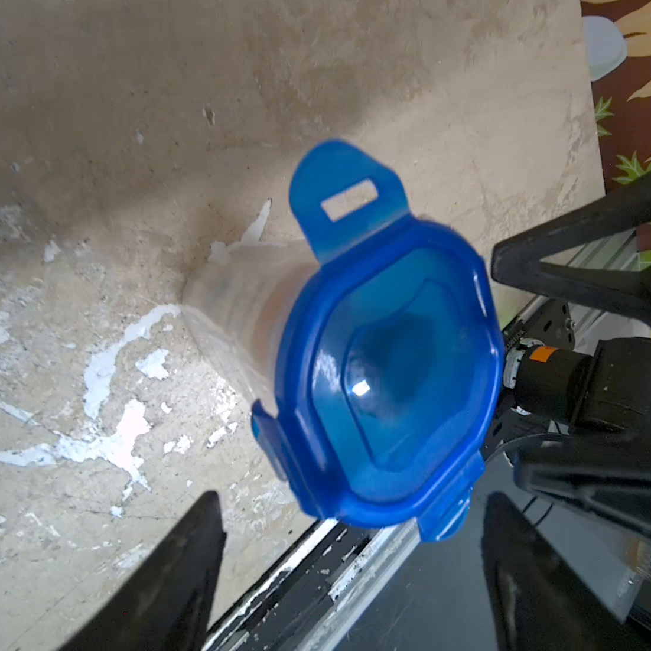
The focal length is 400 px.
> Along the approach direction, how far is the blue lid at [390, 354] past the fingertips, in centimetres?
3.1
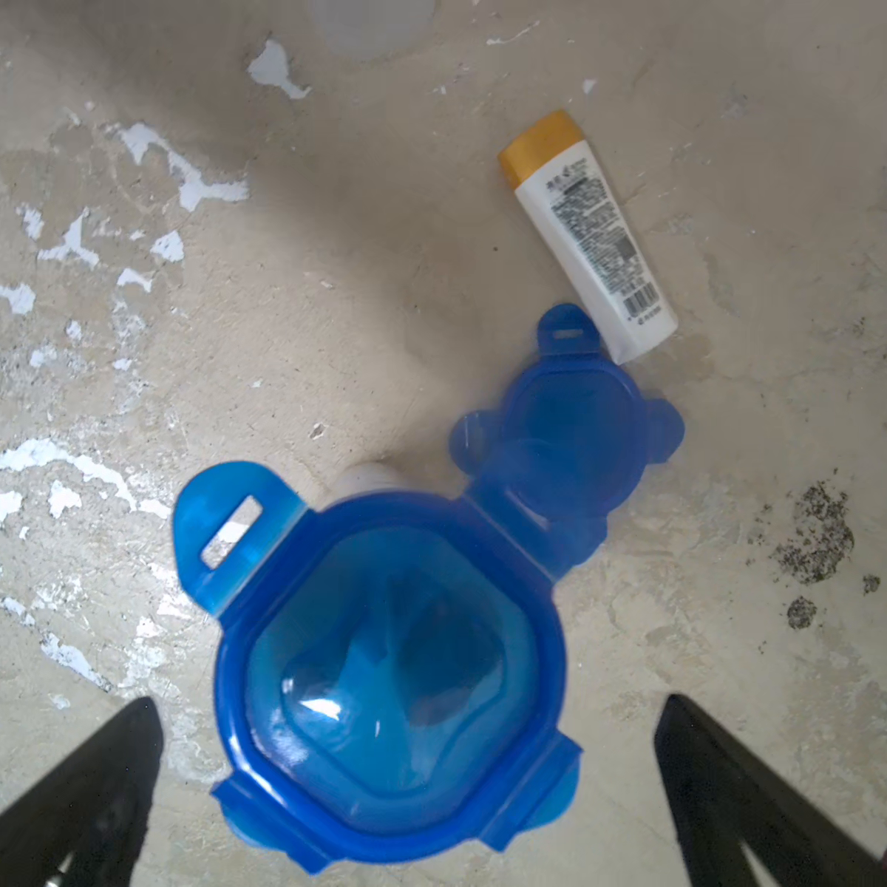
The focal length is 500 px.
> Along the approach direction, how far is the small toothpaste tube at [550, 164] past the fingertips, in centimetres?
21.0
